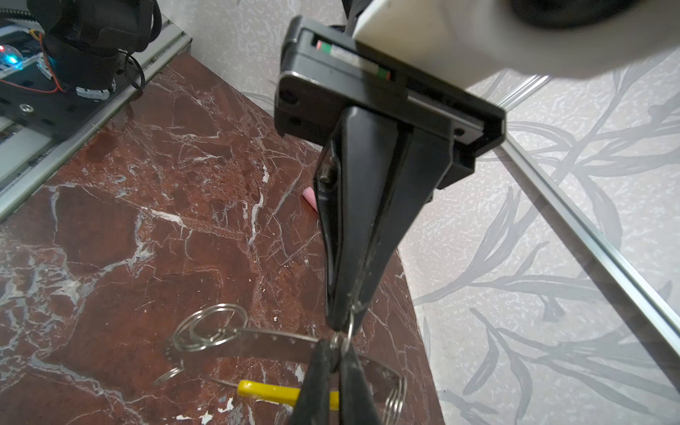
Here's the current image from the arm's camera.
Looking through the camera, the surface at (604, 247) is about 427 millimeters away.
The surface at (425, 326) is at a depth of 640 millimeters.
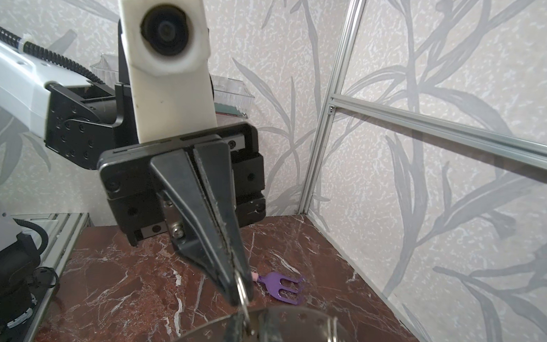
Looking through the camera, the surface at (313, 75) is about 780 millimeters away.
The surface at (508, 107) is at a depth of 455 millimeters.
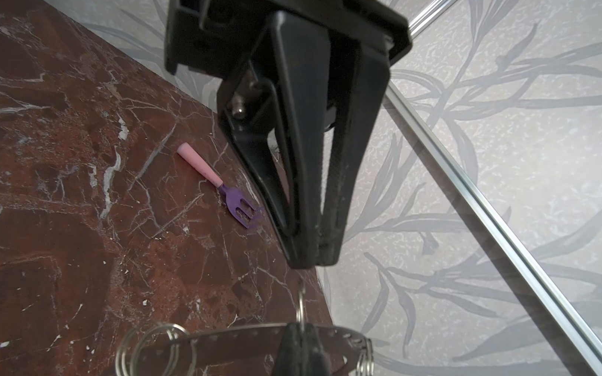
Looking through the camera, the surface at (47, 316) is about 233 millimeters away.
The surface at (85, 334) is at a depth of 246 millimeters.
